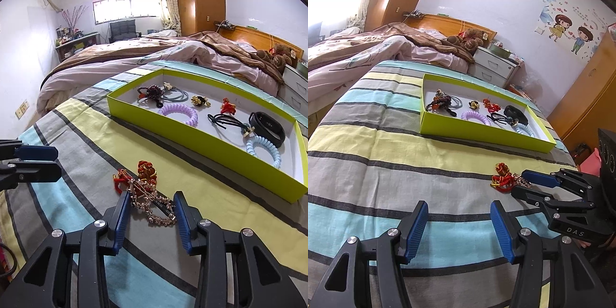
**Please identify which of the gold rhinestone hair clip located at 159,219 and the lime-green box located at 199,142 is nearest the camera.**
the gold rhinestone hair clip

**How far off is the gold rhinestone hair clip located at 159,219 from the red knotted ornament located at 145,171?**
About 4.6 cm, straight-line.

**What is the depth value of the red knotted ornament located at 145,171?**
It's about 13.7 cm away.

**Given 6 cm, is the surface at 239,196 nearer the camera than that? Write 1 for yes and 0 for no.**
0

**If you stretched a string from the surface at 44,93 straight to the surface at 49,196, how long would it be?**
~69.6 cm

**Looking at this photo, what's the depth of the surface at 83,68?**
I'd estimate 55.1 cm.

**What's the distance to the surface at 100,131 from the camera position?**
The camera is 18.9 cm from the surface at 100,131.

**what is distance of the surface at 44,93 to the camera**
53.3 cm or so.

